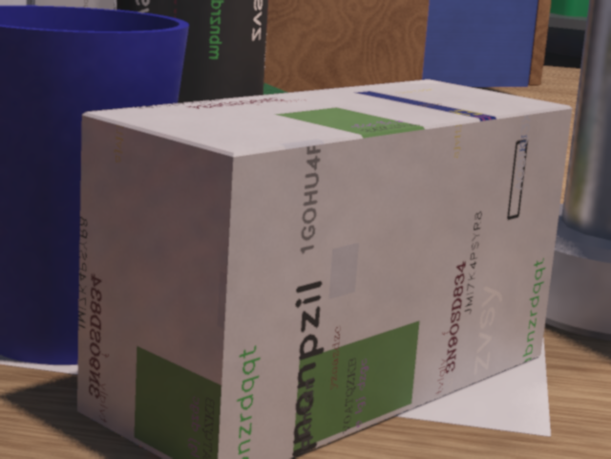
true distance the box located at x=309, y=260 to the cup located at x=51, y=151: 3.7 inches
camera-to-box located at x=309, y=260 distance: 12.5 inches
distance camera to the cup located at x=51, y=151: 14.1 inches
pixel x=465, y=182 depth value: 14.3 inches
